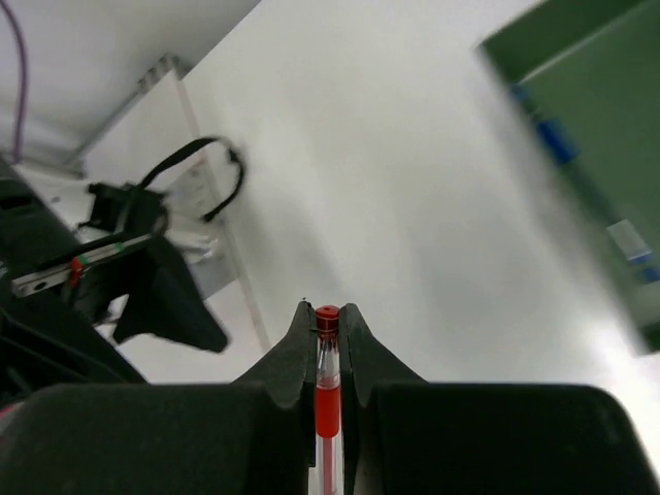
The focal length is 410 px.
Question: How far is the surface at (464, 257) away from the surface at (42, 128)? (in centimeters) Leave out the unit.
Answer: 78.2

Question: Distance of the surface at (144, 342) from the lens? (in centimeters) Leave out the unit.
Answer: 63.1

Question: From where this photo was taken, how far away is the surface at (212, 84)? (in centimeters) Leave out the unit.
Answer: 63.5

Question: What depth does the camera see the surface at (320, 120) at? (in centimeters) Leave out the unit.
Answer: 52.7

